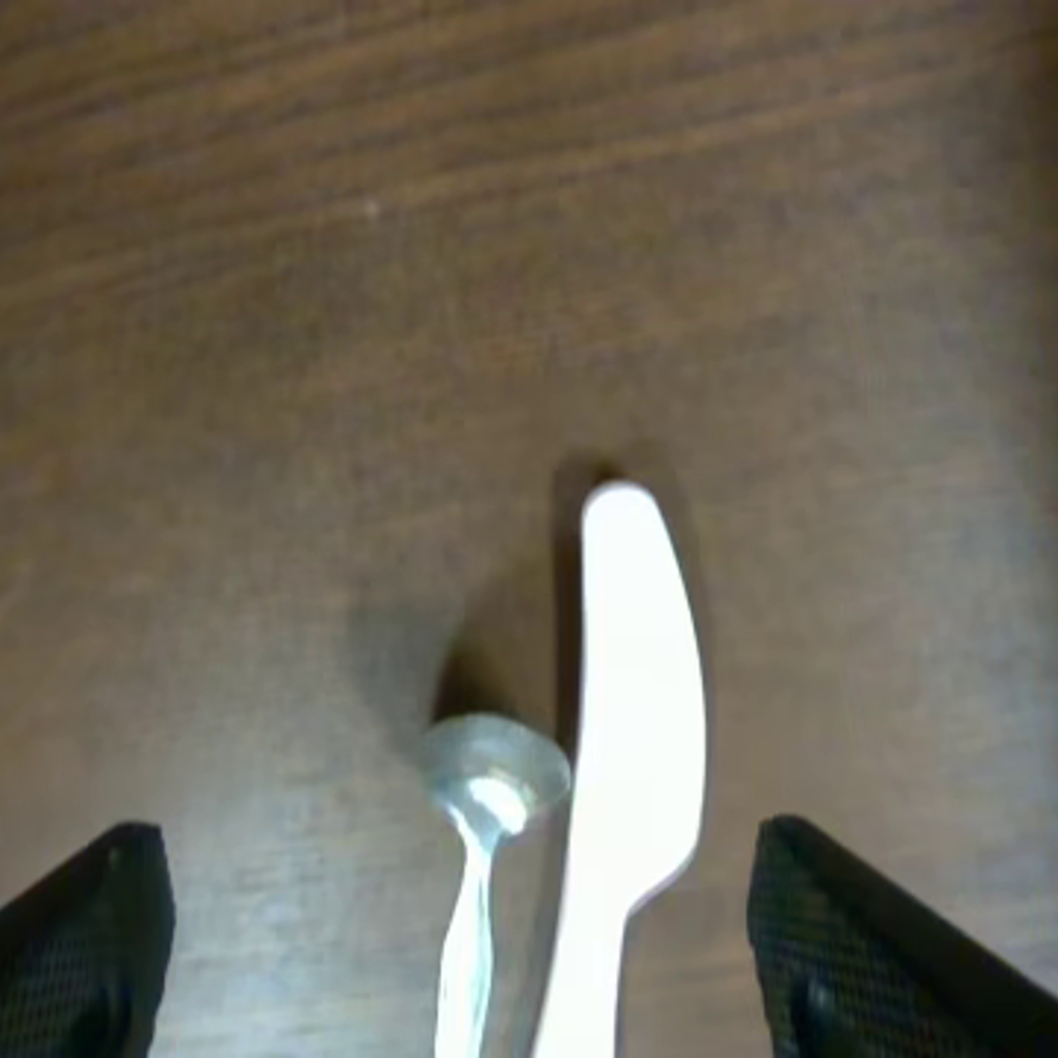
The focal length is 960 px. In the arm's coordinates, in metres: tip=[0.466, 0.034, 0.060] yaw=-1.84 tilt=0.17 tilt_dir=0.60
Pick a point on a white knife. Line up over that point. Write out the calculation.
White knife: pixel (636, 803)
Spot straight below the gripper: (515, 594)
Offset right in the image ~ 0.022 m
Offset up in the image ~ -0.039 m
Image right, in the arm's axes = (cos(yaw), sin(yaw)) = (cos(-1.84), sin(-1.84)) = (-0.266, -0.964)
Image up, in the arm's axes = (-sin(yaw), cos(yaw)) = (0.964, -0.266)
Move = offset right * image right + offset up * image up = 0.022 * (-0.266, -0.964) + (-0.039) * (0.964, -0.266) = (-0.043, -0.011) m
New position = tip + move = (0.466, 0.034) + (-0.043, -0.011) = (0.423, 0.023) m
Distance to move = sqrt((-0.043)**2 + (-0.011)**2) = 0.044 m
Lined up before the move (within 0.02 m)? 0.044 >= 0.02, so no
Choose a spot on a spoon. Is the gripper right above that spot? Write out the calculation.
Spoon: pixel (495, 762)
Spot straight below the gripper: (515, 594)
Offset right in the image ~ -0.003 m
Offset up in the image ~ -0.031 m
Image right, in the arm's axes = (cos(yaw), sin(yaw)) = (cos(-1.84), sin(-1.84)) = (-0.266, -0.964)
Image up, in the arm's axes = (-sin(yaw), cos(yaw)) = (0.964, -0.266)
Move = offset right * image right + offset up * image up = -0.003 * (-0.266, -0.964) + (-0.031) * (0.964, -0.266) = (-0.029, 0.011) m
New position = tip + move = (0.466, 0.034) + (-0.029, 0.011) = (0.437, 0.045) m
Distance to move = sqrt((-0.029)**2 + 0.011**2) = 0.031 m
Lined up (within 0.02 m)? 0.031 >= 0.02, so no
